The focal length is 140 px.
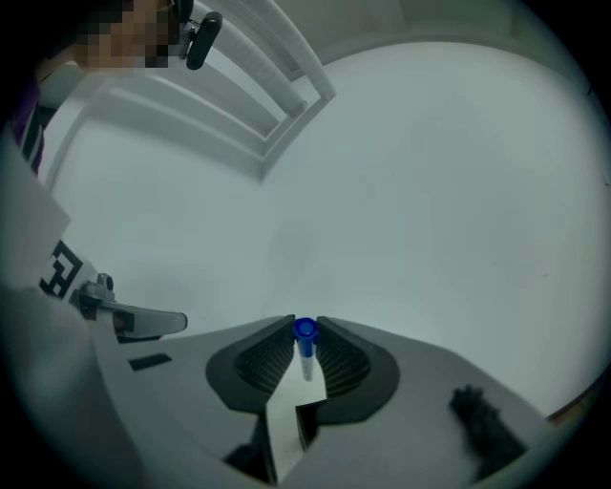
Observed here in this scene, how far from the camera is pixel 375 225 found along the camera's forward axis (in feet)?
1.53

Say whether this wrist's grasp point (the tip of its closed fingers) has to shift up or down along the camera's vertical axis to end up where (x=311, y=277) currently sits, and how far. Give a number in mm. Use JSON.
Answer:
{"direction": "down", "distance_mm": 86}

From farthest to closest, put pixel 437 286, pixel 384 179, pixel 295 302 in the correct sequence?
1. pixel 295 302
2. pixel 384 179
3. pixel 437 286

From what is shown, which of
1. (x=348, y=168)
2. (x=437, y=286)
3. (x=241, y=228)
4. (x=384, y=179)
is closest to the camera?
(x=437, y=286)

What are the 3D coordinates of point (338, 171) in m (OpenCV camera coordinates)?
(0.132, -0.300, 0.553)

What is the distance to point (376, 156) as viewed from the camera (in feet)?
1.55

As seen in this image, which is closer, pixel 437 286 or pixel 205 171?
pixel 437 286

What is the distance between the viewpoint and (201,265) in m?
0.53

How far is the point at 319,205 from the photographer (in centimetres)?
59.1

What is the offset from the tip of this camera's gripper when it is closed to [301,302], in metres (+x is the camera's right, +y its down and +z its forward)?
(-0.016, 0.202, 0.496)

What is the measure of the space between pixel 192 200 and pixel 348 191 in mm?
641

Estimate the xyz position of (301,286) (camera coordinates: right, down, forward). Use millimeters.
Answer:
(-23, 183, 609)

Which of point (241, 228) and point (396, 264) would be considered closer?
point (396, 264)

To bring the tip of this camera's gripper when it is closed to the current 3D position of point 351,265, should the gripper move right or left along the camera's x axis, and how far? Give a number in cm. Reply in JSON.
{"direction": "right", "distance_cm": 16.9}

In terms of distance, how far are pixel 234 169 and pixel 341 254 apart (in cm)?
68.9

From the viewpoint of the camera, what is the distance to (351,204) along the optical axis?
0.52 m

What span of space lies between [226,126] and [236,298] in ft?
3.06

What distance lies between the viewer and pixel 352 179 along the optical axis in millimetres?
520

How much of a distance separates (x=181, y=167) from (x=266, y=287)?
0.69 m

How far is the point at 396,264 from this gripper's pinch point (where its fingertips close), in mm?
435

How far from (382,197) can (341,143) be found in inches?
12.39

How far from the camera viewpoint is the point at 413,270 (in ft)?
1.28

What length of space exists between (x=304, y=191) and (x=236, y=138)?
53.7 centimetres

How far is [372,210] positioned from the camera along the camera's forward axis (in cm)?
47.4

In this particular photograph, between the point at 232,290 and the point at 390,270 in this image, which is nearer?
the point at 390,270

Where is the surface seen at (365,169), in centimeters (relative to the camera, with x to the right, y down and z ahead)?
(22.5, -28.5, 49.5)

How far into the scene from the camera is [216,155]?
581 millimetres
